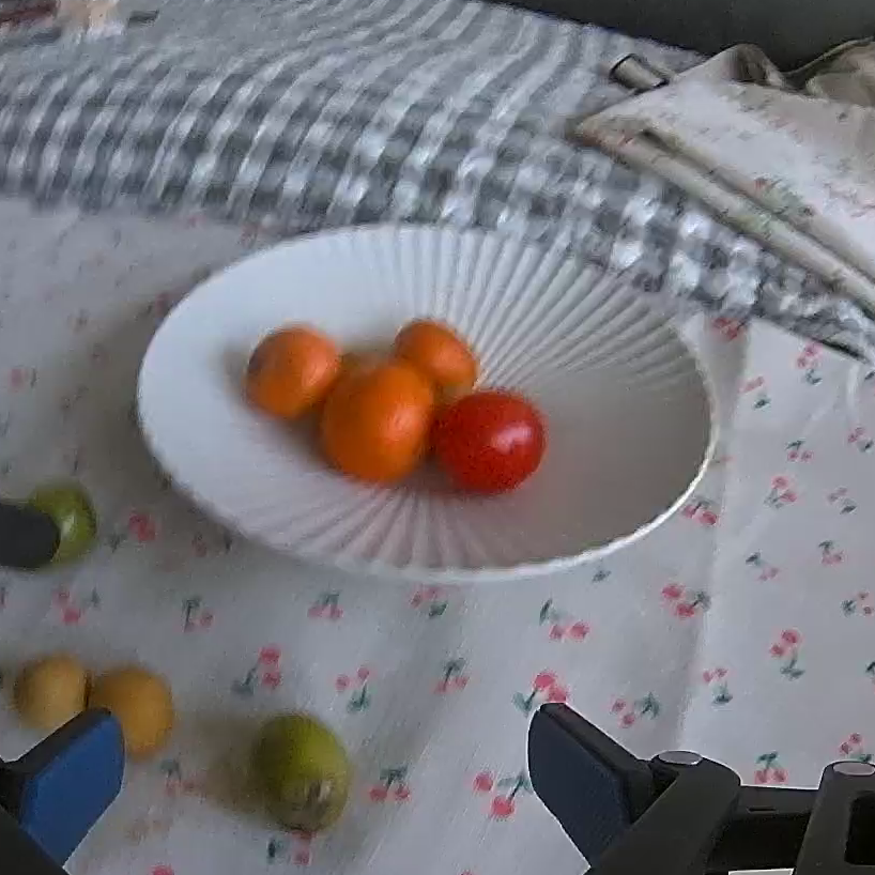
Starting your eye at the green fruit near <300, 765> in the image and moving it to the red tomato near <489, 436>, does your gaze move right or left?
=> right
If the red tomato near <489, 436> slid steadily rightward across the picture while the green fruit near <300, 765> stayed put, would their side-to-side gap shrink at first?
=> no
